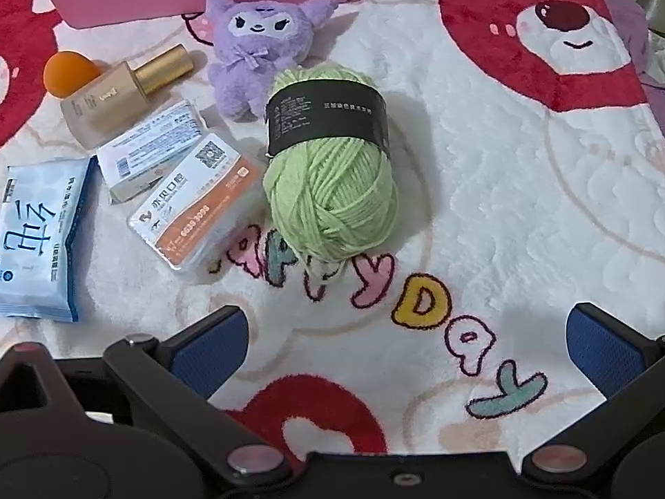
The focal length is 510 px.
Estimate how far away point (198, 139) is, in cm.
31.8
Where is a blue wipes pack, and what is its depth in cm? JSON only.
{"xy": [27, 281], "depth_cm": 24.4}
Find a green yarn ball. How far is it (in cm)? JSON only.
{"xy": [330, 191], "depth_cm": 27.0}
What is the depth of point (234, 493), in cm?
5.0
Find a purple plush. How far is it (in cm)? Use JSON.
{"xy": [265, 38], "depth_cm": 34.6}
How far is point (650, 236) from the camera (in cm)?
32.9
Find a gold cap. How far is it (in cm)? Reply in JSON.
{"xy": [169, 66], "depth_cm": 35.3}
